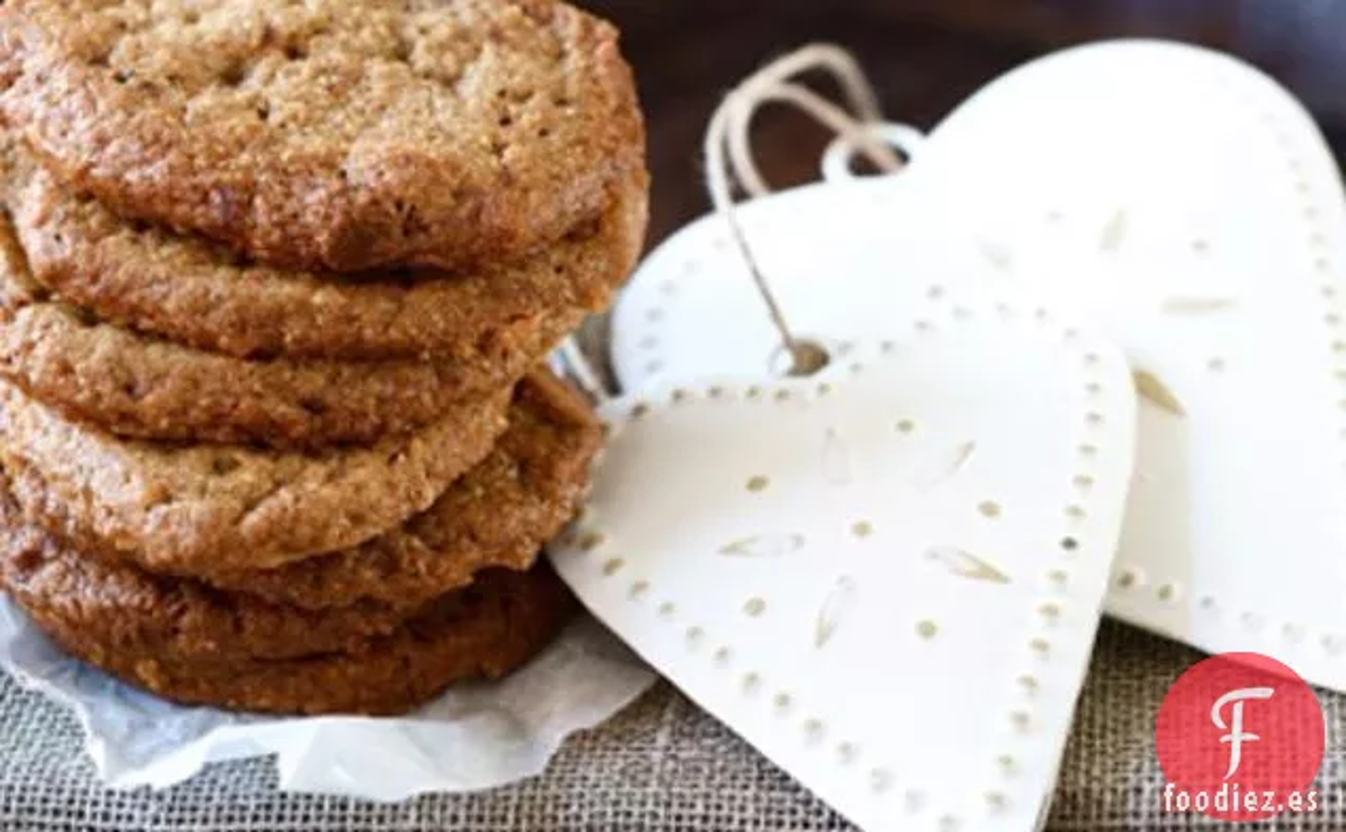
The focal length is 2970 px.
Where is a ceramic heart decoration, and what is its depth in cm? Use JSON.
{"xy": [879, 555], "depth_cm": 35.7}
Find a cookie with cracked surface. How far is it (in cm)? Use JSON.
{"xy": [362, 674], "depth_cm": 35.3}
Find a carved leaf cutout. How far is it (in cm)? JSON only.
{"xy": [765, 545], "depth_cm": 36.1}
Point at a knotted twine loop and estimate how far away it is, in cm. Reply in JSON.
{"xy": [748, 176], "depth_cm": 43.2}
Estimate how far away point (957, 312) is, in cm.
39.2
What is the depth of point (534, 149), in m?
0.345
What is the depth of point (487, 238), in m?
0.336
